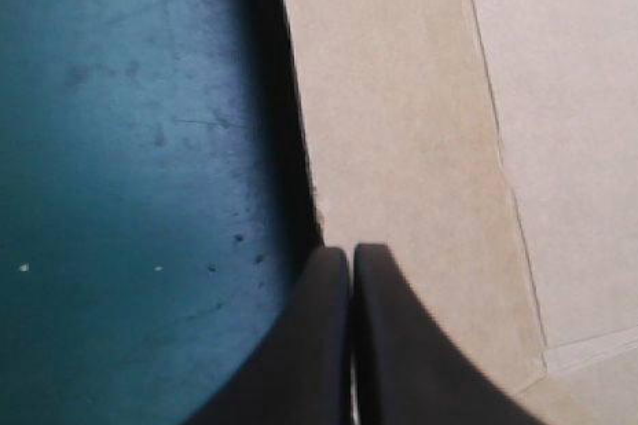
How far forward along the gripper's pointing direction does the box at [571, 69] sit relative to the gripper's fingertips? About 0.185 meters.
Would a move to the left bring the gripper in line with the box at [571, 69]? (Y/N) N
